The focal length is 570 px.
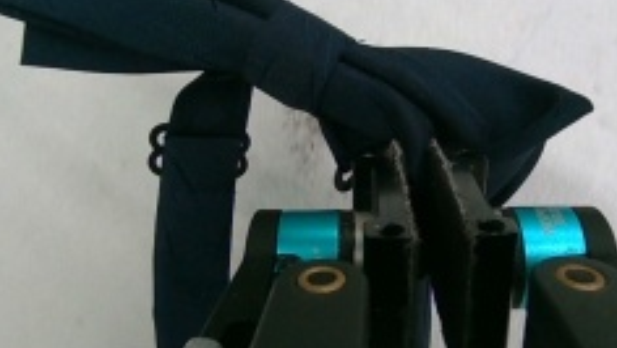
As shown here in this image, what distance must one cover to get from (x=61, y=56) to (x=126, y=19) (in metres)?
0.02

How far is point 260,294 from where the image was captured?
78 millimetres

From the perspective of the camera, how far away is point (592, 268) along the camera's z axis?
71 mm

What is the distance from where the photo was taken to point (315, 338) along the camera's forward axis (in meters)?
0.06

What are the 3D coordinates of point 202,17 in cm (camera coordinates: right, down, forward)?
(-2.0, -3.0, 11.1)

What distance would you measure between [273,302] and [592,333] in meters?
0.04

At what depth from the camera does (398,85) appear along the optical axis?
11.6 cm

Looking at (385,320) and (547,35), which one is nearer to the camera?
(385,320)

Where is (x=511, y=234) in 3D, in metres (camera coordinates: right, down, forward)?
(0.028, 0.008, 0.077)

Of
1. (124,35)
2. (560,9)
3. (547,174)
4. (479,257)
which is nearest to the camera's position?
(479,257)

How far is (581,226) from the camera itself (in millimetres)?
83

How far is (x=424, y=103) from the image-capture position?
0.12 metres

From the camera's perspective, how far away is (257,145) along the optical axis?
0.593 ft

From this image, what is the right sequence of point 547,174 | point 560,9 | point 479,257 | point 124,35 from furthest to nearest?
1. point 560,9
2. point 547,174
3. point 124,35
4. point 479,257

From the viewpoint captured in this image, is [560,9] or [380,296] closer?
[380,296]

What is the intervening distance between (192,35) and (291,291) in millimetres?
62

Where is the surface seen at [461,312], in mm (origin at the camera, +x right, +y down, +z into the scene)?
(23, 20, 82)

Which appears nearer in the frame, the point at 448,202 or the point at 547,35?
the point at 448,202

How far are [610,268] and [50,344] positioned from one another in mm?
151

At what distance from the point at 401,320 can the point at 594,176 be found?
0.11 metres

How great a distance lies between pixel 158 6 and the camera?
11.0cm

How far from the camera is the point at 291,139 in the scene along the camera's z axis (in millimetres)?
180

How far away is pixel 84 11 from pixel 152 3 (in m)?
0.01
